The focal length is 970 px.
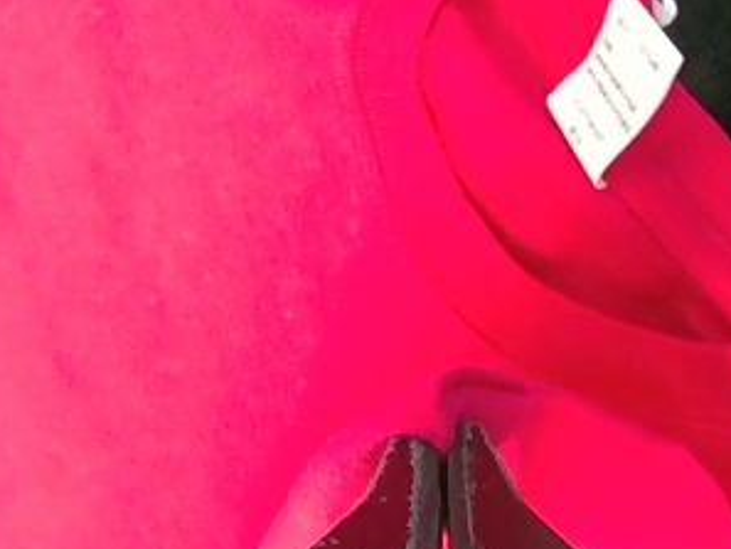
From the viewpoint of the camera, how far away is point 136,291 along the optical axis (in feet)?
0.979

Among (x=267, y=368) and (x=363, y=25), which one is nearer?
(x=363, y=25)

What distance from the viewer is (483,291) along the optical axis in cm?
24.2

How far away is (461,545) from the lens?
95 mm

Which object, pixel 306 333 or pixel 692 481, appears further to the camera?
pixel 306 333

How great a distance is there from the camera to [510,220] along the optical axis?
24.0 cm

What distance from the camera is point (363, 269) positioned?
0.263 meters

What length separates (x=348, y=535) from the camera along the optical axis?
99 millimetres

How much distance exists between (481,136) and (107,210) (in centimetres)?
12.3

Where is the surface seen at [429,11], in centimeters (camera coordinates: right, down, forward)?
(1.6, -6.4, 23.8)

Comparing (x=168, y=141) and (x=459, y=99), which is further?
(x=168, y=141)

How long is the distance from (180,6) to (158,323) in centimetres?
9.2

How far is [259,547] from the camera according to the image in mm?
284

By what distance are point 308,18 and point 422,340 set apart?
0.297ft

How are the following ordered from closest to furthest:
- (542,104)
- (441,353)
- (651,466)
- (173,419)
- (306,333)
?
(651,466) → (542,104) → (441,353) → (306,333) → (173,419)

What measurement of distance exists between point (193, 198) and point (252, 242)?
0.023 meters

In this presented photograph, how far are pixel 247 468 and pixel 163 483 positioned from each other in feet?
0.105

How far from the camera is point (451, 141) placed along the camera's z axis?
9.55 inches

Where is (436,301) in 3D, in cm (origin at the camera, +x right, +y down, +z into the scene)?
(1.9, 0.7, 25.1)

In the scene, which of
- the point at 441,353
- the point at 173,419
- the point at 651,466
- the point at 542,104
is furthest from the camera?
the point at 173,419

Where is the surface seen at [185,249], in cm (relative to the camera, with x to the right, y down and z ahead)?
(-5.2, -0.7, 28.9)

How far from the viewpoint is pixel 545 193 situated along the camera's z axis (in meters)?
0.235

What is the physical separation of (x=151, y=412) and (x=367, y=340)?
0.260ft
